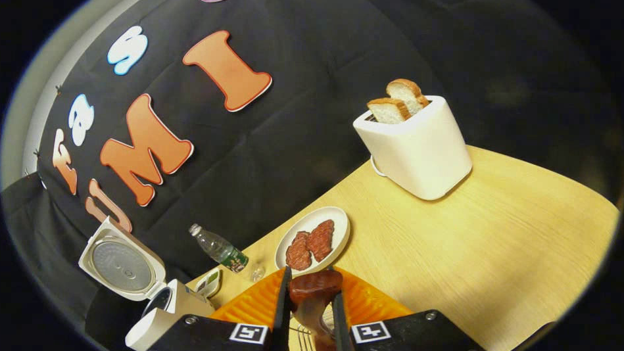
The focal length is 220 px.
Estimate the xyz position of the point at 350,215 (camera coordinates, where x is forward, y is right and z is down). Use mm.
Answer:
(481, 90, 107)

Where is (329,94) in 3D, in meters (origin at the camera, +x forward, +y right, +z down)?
(0.589, 0.052, -0.276)

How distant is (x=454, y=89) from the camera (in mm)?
531

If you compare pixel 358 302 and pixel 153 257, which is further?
pixel 153 257

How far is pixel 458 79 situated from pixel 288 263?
785mm

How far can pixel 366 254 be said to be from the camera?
349mm

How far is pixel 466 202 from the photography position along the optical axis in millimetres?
278

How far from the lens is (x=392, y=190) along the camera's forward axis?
17.63 inches

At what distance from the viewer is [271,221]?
71.8 cm

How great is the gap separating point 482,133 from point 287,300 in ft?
2.631

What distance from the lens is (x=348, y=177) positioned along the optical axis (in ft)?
2.144

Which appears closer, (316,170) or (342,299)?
(342,299)

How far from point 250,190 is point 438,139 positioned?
1.870ft

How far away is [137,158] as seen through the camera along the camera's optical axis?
21.66 inches

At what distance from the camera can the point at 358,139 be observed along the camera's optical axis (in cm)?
65.1

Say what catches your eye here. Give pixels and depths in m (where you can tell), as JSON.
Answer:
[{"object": "small plastic bottle", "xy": [220, 250], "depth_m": 0.441}, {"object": "dark wooden spoon", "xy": [312, 305], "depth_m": 0.102}, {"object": "little bowl", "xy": [209, 281], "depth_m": 0.599}, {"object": "table", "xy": [477, 263], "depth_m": 0.188}, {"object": "white toaster", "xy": [417, 148], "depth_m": 0.275}, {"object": "open rice cooker", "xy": [147, 302]}]

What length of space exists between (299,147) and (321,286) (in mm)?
565

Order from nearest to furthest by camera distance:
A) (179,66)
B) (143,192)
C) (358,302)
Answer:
(358,302) < (179,66) < (143,192)
